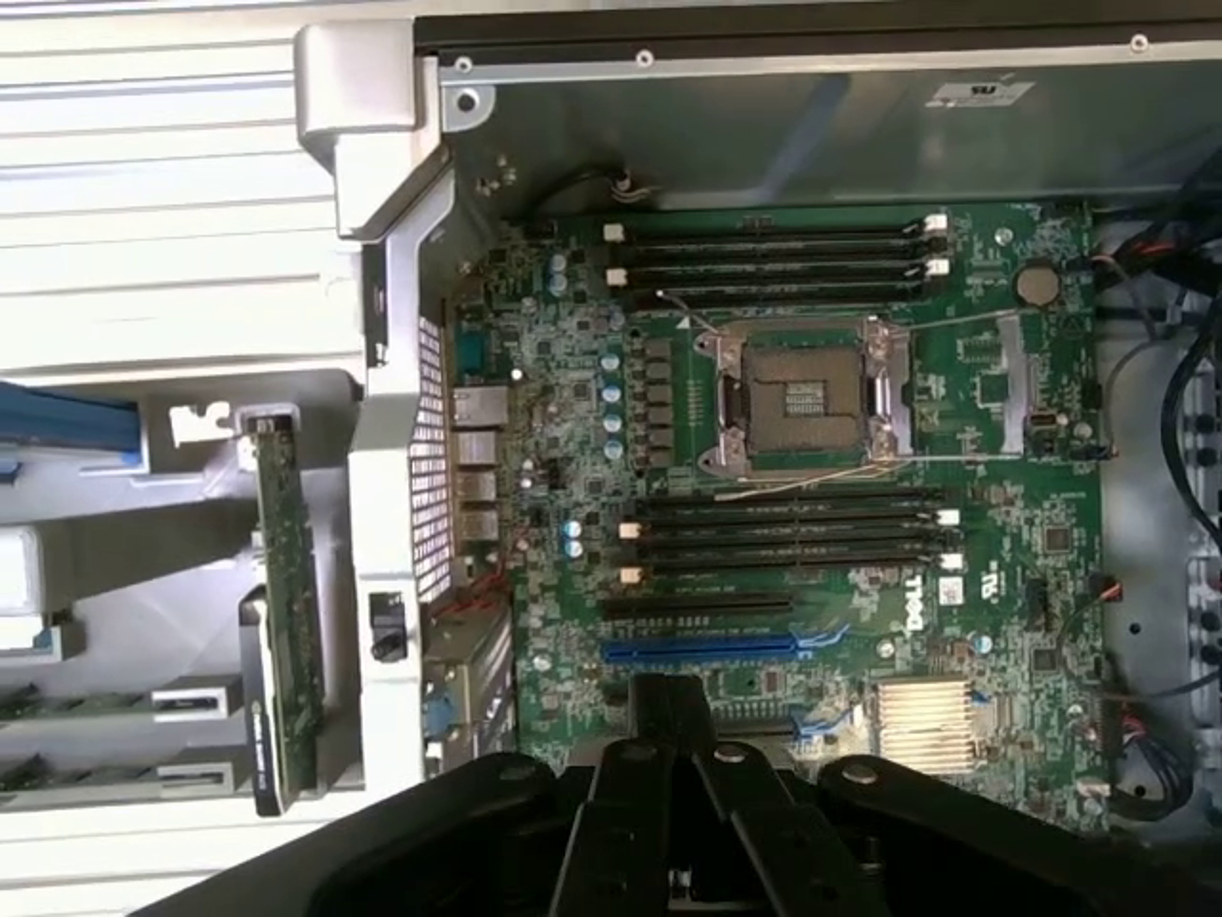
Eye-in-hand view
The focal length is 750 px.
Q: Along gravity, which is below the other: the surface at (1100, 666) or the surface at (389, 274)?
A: The surface at (1100, 666).
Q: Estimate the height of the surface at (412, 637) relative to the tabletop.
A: 16.1 cm.
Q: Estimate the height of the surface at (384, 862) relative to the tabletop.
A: 28.7 cm.
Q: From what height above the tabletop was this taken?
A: 36.7 cm.
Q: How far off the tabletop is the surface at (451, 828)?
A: 28.1 cm.
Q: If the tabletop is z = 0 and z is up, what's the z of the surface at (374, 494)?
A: 16.4 cm.
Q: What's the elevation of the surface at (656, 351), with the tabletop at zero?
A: 1.6 cm.
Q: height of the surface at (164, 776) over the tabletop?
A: 2.3 cm.
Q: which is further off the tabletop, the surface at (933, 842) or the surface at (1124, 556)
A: The surface at (933, 842).
